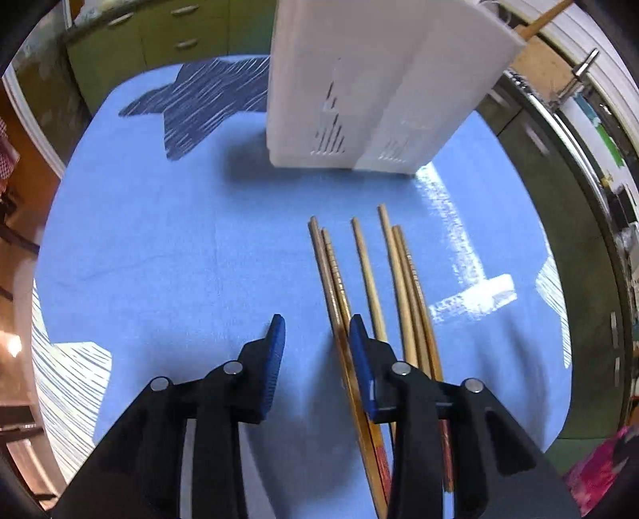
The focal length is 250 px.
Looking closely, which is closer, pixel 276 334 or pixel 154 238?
pixel 276 334

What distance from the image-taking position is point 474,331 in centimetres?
16.2

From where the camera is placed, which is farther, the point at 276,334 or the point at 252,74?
the point at 252,74

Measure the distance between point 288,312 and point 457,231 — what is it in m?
0.161

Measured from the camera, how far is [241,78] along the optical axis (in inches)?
8.41

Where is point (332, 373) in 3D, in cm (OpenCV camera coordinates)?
(0.9, 6.5, 13.4)

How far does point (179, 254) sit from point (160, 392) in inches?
3.83

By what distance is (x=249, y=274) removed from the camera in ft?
0.474

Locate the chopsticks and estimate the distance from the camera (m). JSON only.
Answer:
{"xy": [368, 273], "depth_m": 0.158}

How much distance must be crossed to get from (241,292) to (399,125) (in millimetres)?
148

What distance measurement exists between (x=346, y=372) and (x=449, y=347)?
0.082 m

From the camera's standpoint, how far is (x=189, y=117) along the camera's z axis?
18.0 centimetres

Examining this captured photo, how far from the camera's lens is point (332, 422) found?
4.85 inches

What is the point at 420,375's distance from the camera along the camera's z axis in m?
0.073

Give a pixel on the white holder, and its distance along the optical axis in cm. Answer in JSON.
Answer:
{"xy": [372, 88], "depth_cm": 11.0}

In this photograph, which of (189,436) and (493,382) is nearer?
(189,436)

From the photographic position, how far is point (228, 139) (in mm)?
177

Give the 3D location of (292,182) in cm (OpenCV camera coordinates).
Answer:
(-1.8, -5.8, 17.3)

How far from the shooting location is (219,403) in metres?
0.062
